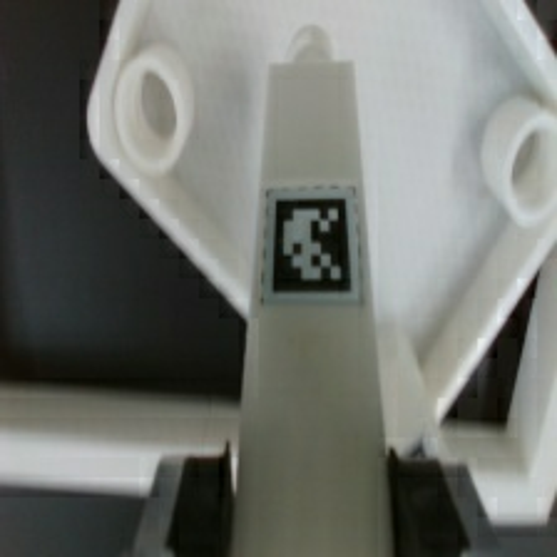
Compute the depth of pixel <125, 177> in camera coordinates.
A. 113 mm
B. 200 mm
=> B.
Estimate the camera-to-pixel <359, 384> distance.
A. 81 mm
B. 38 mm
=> A.
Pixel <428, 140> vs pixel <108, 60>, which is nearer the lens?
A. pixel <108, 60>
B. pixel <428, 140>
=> A.
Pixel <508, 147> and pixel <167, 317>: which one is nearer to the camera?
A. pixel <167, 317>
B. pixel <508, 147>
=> B.
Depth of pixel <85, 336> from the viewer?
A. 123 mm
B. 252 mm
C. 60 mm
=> B.
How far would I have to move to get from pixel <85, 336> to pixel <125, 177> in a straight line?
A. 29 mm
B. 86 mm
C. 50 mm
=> B.
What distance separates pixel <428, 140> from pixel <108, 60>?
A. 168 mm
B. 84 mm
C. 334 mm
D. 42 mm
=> A.
